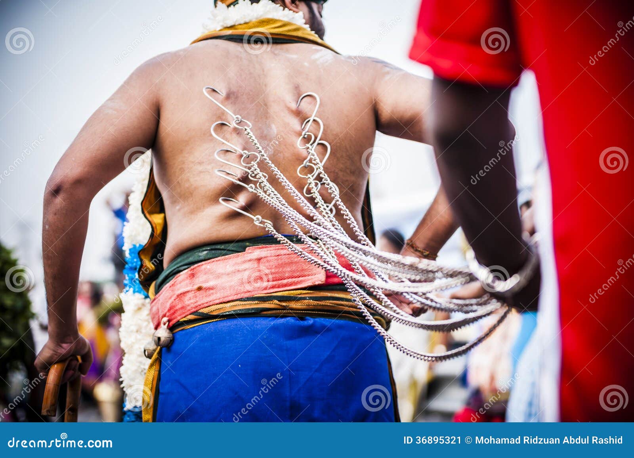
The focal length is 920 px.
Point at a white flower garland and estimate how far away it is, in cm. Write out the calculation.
Location: (132, 299)
Edges: (130, 408), (146, 153)
Size in pixels = sqrt((146 - 130)**2 + (408 - 153)**2) = 256 px
True size ~ 47.7 cm
Depth = focal length * true size / size in pixels = 920 * 47.7 / 256 = 171.4 cm
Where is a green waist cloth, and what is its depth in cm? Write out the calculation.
Location: (213, 254)
Edges: (156, 281), (298, 237)
Size in pixels = sqrt((298 - 156)**2 + (281 - 237)**2) = 149 px
True size ~ 23.3 cm
Depth = focal length * true size / size in pixels = 920 * 23.3 / 149 = 143.9 cm
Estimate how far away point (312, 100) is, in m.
1.538
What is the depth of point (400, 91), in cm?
159.1
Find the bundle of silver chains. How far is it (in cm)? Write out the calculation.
Location: (340, 244)
Edges: (203, 91), (474, 345)
Size in pixels = sqrt((474 - 203)**2 + (345 - 91)**2) = 371 px
True size ~ 54.3 cm
Depth = focal length * true size / size in pixels = 920 * 54.3 / 371 = 134.7 cm
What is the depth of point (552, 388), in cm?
101.1
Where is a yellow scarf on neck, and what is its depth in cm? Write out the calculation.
Location: (153, 191)
Edges: (141, 284), (291, 23)
Size in pixels = sqrt((291 - 141)**2 + (284 - 23)**2) = 301 px
True size ~ 52.2 cm
Depth = focal length * true size / size in pixels = 920 * 52.2 / 301 = 159.5 cm
